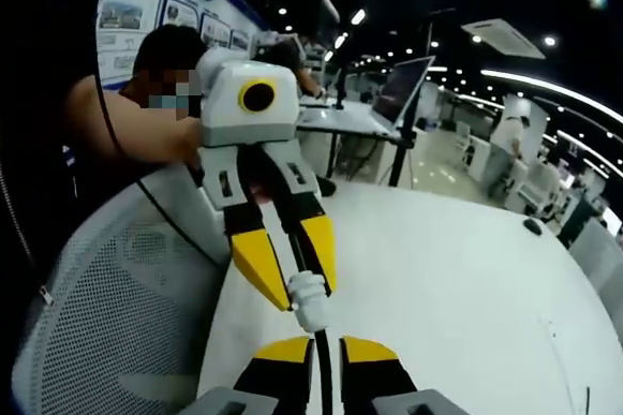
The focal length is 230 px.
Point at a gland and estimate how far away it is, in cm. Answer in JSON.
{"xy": [308, 290], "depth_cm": 11.8}
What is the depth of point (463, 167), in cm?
360.4
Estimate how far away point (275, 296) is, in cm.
11.6
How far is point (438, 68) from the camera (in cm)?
388.3
